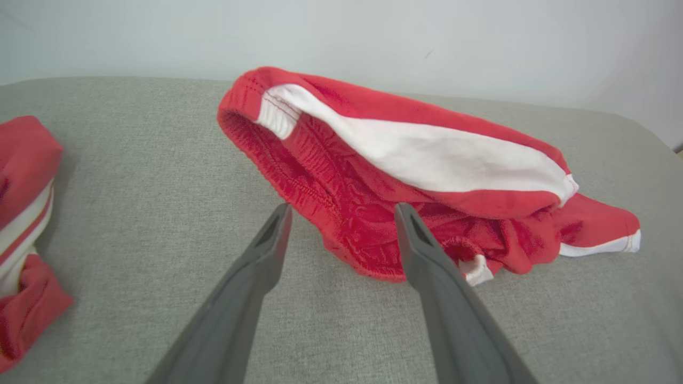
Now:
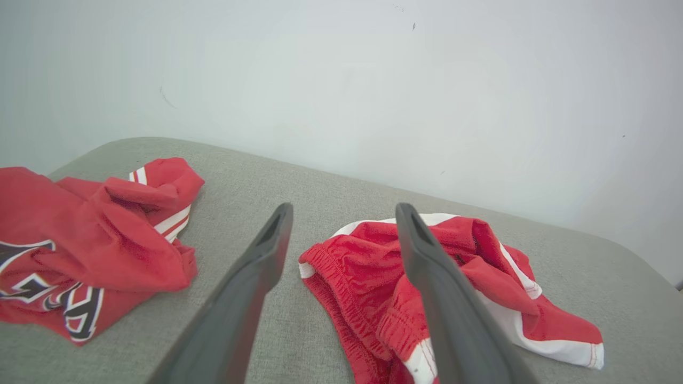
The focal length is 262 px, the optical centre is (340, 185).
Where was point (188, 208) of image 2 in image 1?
[40, 199]
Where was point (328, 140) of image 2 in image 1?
[265, 32]
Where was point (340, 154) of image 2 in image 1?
[287, 51]
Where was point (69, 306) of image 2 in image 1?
out of view
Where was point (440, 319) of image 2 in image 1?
on the gripper
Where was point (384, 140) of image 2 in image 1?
[343, 19]
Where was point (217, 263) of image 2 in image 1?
[104, 272]
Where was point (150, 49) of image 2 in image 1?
out of view
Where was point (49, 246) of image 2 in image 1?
out of view
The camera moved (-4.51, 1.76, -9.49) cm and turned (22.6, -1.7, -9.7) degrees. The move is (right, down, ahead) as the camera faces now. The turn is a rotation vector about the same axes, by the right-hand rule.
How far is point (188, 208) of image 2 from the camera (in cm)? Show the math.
In image 1: (40, 199)
Lens distortion: too large to triangulate
Depth ≈ 24.3 cm
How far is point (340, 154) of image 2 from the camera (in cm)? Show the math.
In image 1: (287, 51)
Lens distortion: small
Without the rotation = (287, 51) rotated by (-22.6, 1.7, 9.7) degrees = (313, 159)
Disparity in x = 313 − 340 = -27 px
Pixels from centre = 313 − 340 = -27 px
Depth = (focal length × move right − pixels from centre × move ahead) ÷ disparity = (262 × (-4.51) − (-27) × (-9.49)) ÷ (-27) = (-1181.62 − 256.23) ÷ (-27) = -1437.85 ÷ (-27) = 53.3 cm
